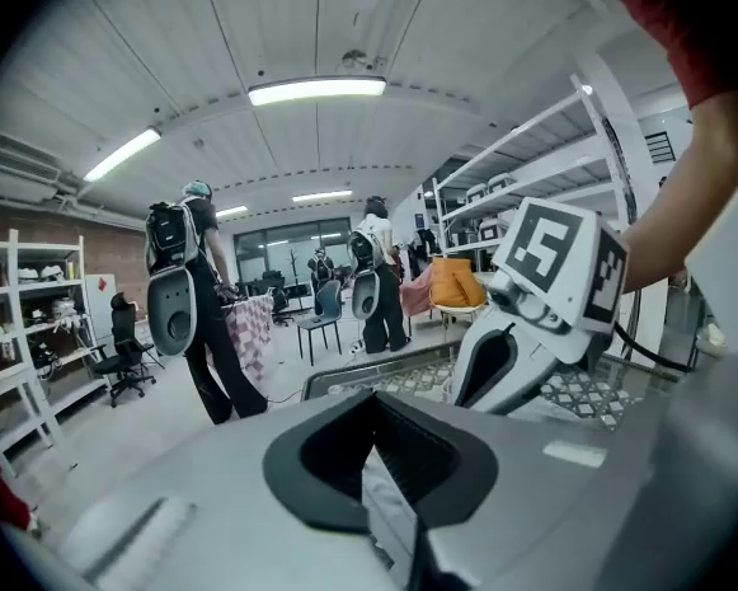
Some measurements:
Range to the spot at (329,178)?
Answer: 3.59 m.
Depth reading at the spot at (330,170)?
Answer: It's 3.32 m away.
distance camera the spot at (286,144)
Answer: Roughly 2.29 m.
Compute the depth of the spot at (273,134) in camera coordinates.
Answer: 2.00 m.
